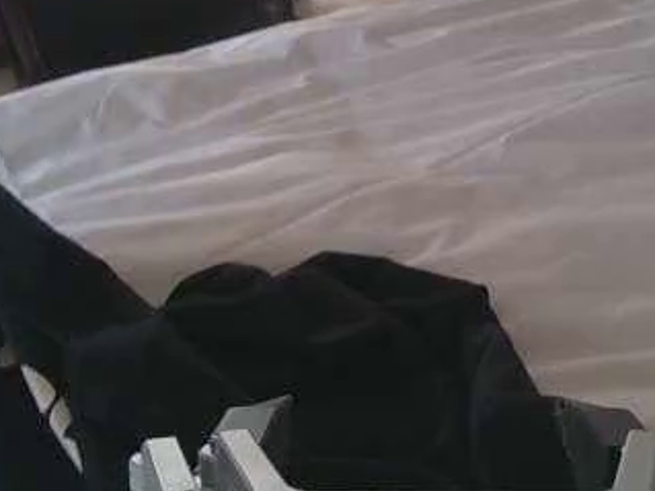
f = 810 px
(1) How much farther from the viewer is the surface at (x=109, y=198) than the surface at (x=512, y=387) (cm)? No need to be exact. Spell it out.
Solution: twenty-nine centimetres
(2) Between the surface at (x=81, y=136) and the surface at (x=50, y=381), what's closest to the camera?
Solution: the surface at (x=50, y=381)
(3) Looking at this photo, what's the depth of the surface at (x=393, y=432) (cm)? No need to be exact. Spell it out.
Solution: thirty-five centimetres
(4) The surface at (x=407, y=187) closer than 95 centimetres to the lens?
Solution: yes
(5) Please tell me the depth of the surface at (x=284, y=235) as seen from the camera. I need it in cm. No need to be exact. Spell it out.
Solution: fifty-three centimetres
